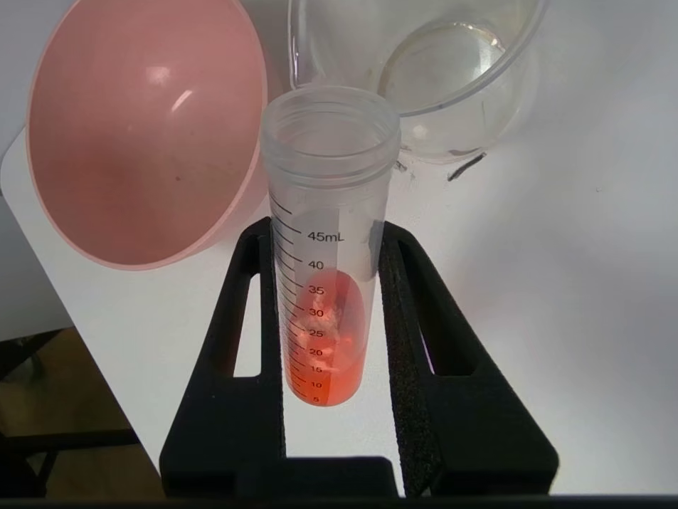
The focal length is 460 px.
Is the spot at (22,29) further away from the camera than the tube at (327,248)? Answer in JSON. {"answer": true}
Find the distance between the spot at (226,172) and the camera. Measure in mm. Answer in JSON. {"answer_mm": 278}
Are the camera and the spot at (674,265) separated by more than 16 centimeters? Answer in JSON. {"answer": true}
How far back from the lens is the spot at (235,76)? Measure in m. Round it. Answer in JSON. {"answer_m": 0.26}
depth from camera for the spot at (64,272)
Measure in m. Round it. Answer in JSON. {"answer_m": 0.33}
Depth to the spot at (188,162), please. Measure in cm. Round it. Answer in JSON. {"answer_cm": 28}
